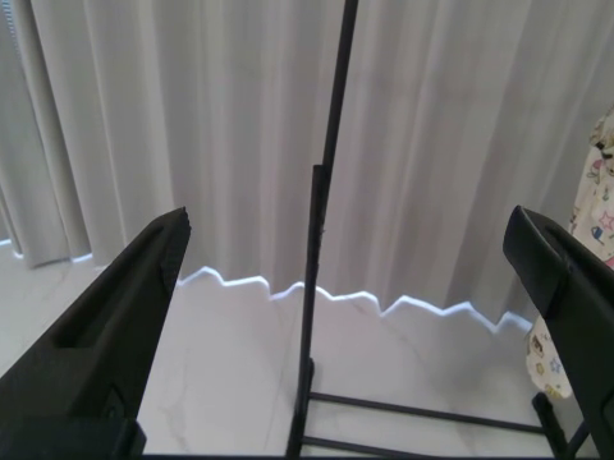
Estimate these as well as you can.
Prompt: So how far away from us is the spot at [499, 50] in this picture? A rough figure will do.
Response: Estimated at 116 cm.

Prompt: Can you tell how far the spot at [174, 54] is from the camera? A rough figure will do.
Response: It's roughly 127 cm from the lens.

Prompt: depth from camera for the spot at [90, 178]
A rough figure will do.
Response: About 150 cm.

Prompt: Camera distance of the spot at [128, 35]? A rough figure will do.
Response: 124 cm from the camera.

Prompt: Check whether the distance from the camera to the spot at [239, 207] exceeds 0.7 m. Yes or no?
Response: Yes

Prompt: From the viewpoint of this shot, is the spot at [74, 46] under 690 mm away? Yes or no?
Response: No

